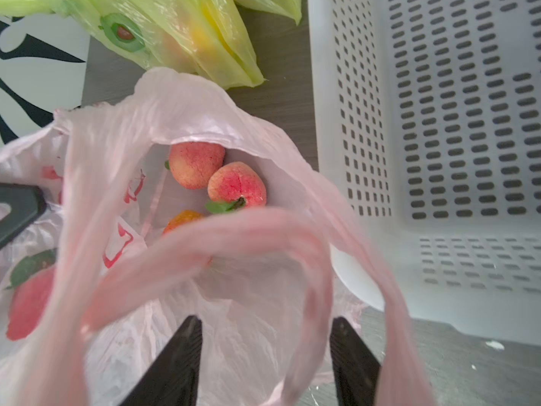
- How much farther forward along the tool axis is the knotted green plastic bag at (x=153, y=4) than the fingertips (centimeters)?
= 22.1
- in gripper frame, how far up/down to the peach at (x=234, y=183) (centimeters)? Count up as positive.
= -2.7
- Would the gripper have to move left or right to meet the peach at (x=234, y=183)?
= left
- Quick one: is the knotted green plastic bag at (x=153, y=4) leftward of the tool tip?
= yep
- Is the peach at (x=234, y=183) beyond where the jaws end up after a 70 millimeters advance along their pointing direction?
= yep
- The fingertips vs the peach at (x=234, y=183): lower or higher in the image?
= lower
